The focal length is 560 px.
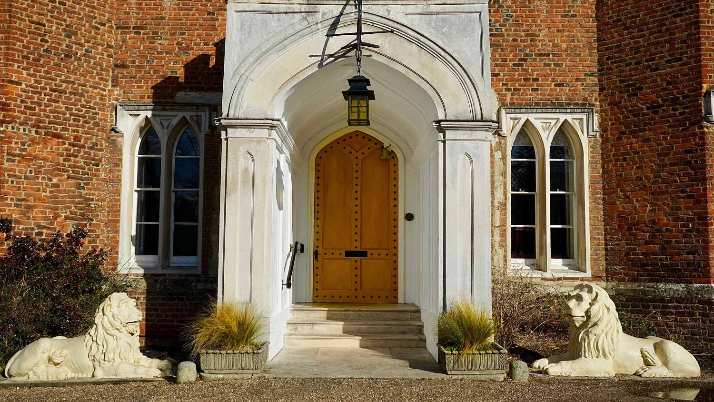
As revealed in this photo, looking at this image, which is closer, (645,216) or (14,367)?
(14,367)

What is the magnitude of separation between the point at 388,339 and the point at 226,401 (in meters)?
3.10

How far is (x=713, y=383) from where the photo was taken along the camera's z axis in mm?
6223

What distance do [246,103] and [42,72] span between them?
3.85 m

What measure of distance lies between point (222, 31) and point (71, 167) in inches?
131

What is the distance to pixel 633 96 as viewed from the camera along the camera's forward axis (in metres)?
9.11

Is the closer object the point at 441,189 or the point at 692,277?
the point at 441,189

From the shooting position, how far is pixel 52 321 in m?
7.35

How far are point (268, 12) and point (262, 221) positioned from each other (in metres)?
2.69

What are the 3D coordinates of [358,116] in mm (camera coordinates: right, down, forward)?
(21, -1038, 6949)

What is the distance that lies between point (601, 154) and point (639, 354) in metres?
3.99

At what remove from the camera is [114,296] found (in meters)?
6.35

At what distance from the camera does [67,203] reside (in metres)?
8.84

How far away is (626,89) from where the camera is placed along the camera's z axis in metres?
9.18

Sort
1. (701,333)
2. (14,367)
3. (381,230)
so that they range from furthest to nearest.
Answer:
(381,230) → (701,333) → (14,367)

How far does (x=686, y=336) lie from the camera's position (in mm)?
8305

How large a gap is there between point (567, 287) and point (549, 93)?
10.7ft

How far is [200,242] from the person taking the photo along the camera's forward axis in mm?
9281

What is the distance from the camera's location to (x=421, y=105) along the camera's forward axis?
767 centimetres

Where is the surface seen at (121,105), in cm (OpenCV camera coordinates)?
(-393, -159, 939)

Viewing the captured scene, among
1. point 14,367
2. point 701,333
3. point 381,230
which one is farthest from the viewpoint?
point 381,230

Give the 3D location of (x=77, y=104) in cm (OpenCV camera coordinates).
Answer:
(-448, -155, 902)

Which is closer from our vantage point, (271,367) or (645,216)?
(271,367)
